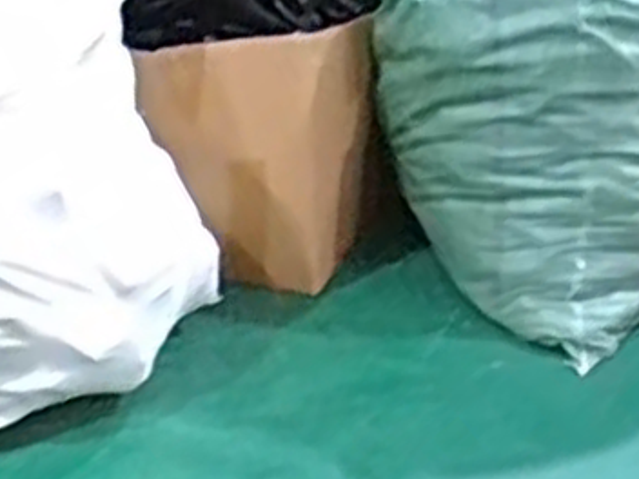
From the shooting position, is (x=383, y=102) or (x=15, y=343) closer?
(x=15, y=343)

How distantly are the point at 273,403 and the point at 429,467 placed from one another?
0.216m

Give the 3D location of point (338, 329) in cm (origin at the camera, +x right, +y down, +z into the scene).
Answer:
(2.6, 12.1, 166.8)

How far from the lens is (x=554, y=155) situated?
1.612 metres

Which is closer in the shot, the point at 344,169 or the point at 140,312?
the point at 140,312

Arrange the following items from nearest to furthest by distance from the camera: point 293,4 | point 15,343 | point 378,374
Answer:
point 15,343
point 378,374
point 293,4

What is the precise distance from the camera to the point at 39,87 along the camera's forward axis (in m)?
1.314

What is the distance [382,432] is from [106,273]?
1.241 ft

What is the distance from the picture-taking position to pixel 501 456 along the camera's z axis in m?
1.465

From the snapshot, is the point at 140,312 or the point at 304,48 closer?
the point at 140,312

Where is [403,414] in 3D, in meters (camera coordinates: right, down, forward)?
(0.104, 0.215, 1.510)

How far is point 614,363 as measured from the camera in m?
1.623

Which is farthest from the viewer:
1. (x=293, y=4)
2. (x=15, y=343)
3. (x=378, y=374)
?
(x=293, y=4)

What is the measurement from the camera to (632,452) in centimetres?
148.1

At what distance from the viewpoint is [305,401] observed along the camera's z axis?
1.530 metres

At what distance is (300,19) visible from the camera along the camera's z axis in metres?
1.757

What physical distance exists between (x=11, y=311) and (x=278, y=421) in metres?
0.346

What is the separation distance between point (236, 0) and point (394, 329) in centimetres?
50.3

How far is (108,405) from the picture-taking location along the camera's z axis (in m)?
1.525

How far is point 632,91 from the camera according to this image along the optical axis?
5.203 feet

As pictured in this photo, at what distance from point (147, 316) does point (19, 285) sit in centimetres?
17.1

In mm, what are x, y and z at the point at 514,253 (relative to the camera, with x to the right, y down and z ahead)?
(269, 19, 1680)

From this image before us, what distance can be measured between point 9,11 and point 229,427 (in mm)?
539
